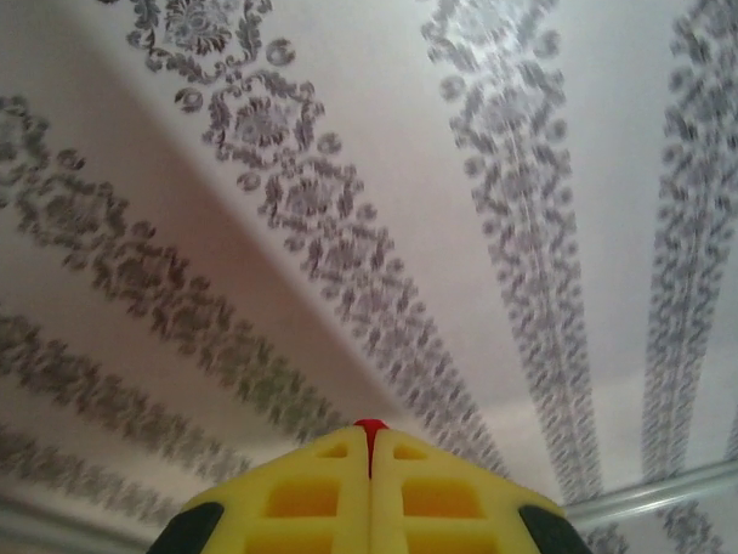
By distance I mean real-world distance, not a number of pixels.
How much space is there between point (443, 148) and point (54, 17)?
0.705 feet

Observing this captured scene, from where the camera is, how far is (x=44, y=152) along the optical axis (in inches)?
10.30

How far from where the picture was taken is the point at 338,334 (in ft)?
1.383

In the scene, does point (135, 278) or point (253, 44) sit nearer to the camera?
point (253, 44)

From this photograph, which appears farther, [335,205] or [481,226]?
[481,226]

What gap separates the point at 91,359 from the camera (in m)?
0.391

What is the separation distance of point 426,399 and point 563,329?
0.533ft

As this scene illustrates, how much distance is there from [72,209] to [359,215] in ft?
0.595

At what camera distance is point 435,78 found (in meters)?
0.268

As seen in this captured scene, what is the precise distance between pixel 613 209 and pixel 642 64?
0.115 meters

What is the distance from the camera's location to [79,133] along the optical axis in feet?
0.846

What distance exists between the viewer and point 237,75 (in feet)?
0.818

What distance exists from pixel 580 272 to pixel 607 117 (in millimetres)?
150

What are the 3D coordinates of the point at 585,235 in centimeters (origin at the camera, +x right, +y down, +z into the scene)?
(17.4, -3.4, 38.3)

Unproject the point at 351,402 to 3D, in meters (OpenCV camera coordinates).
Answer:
(-0.019, 0.134, 0.508)

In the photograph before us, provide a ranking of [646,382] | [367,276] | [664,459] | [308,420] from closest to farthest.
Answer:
[367,276] → [308,420] → [646,382] → [664,459]

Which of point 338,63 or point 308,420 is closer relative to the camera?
point 338,63

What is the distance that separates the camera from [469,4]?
0.242 meters

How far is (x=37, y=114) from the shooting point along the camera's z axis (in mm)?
247

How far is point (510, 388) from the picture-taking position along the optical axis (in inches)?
21.29

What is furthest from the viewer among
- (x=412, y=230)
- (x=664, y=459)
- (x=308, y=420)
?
(x=664, y=459)

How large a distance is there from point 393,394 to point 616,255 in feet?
0.835

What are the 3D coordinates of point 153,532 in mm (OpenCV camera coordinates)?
(-304, 360, 663)
